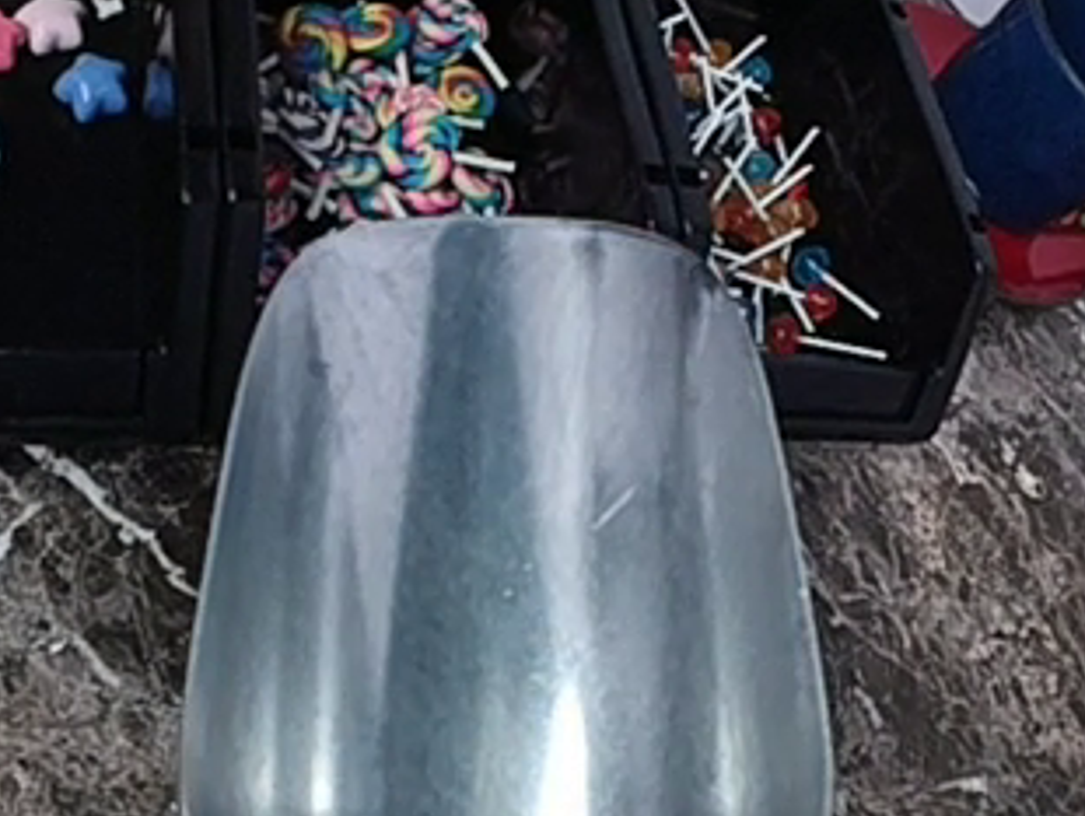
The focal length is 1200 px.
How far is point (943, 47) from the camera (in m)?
0.49
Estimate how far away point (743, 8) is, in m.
0.41
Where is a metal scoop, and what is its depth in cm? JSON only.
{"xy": [509, 782], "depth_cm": 10.9}
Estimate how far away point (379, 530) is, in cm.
11.9
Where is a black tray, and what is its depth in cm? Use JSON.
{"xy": [64, 257], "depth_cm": 32.4}
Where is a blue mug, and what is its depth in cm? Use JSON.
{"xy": [1062, 103], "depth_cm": 39.9}
